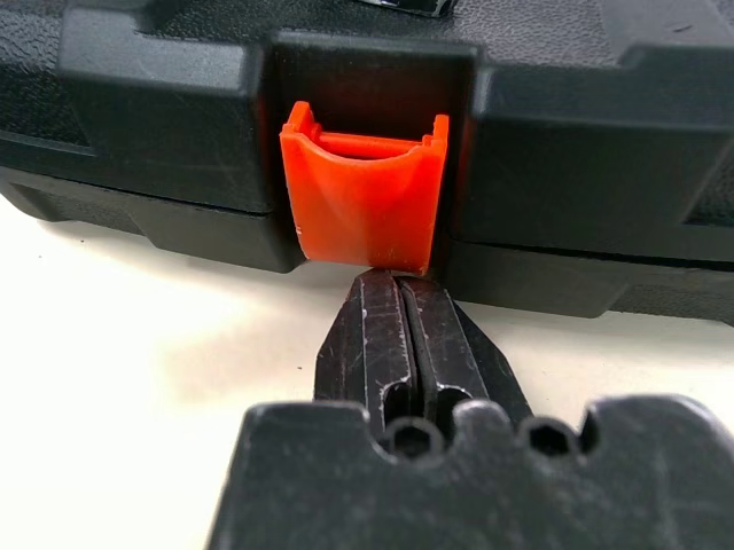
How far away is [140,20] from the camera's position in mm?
67

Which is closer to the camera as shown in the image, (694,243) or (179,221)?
(694,243)

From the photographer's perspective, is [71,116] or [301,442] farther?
[71,116]

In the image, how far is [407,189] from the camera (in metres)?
0.067

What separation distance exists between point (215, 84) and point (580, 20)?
0.055 metres

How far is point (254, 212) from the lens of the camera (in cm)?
8.2

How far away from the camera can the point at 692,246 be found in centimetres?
6.9

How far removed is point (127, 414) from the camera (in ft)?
0.315

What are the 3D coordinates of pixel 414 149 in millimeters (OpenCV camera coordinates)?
(7, -17, 63)

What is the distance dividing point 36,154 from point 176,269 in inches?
1.75

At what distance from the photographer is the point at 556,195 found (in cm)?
6.6

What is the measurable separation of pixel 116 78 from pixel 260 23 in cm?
2.3

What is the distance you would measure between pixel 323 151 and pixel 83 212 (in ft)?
0.283

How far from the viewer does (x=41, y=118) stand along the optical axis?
0.245 feet

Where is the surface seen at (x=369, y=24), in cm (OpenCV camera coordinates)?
(0.1, -3.7, 6.7)

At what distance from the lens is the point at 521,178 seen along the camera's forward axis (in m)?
0.065

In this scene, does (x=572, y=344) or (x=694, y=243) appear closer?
(x=694, y=243)

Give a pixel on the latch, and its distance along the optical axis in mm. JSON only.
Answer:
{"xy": [364, 190], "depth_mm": 67}
